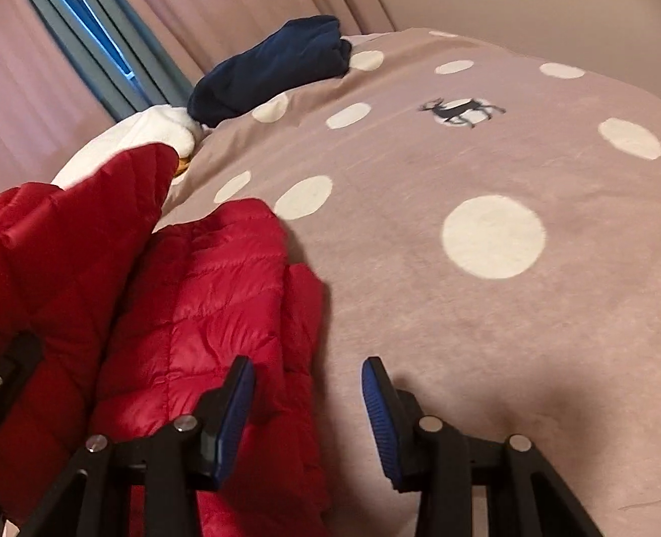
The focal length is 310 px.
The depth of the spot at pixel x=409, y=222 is 207 mm.
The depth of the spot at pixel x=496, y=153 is 211 mm.
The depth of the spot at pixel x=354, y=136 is 342 mm.
